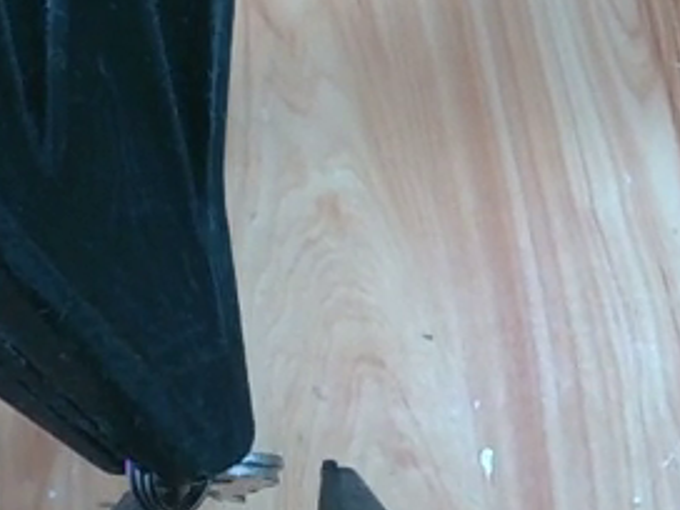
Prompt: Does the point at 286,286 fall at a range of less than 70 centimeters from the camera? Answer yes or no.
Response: Yes

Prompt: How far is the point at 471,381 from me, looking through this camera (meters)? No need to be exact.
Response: 0.30 meters

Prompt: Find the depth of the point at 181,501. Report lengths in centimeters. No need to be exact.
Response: 12 centimeters

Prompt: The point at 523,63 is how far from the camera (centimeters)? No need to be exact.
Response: 33 centimeters

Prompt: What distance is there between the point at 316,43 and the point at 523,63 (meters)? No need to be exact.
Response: 0.06 meters

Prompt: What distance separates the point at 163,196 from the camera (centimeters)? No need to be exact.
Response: 10 centimeters

